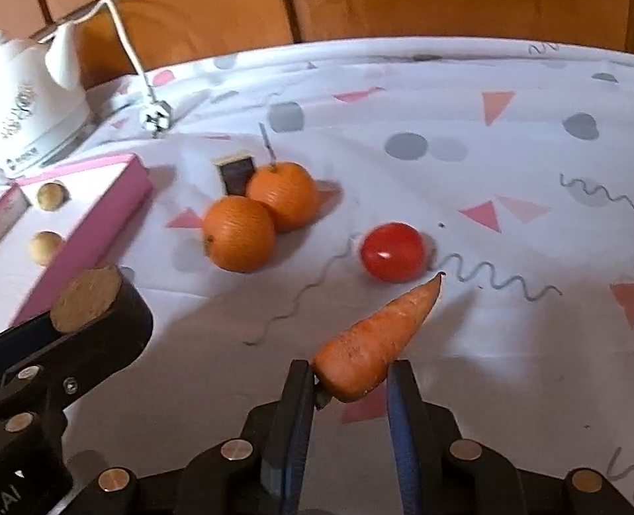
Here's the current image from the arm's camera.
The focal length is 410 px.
Operator: Estimate the distance between the camera and the orange carrot @ (377,341). [centimetres]
Robot: About 12.2 centimetres.
Operator: What's the distance to the surface at (432,400) from the camera position (centimetres)?
Robot: About 14.6 centimetres from the camera.
Operator: Work out which of the surface at (120,206) and the surface at (623,34) is closer to the camera.
Robot: I'd say the surface at (120,206).
Operator: how far away is the surface at (595,238) from the camera in this shot
[centimetres]
Robot: I'd say 18.7 centimetres.
Operator: Is the surface at (549,71) at a shallower depth than the surface at (409,59)? Yes or no?
Robot: Yes
Operator: What's the distance between the surface at (256,1) and the surface at (623,34) (centimetres)?
Robot: roughly 41.8 centimetres
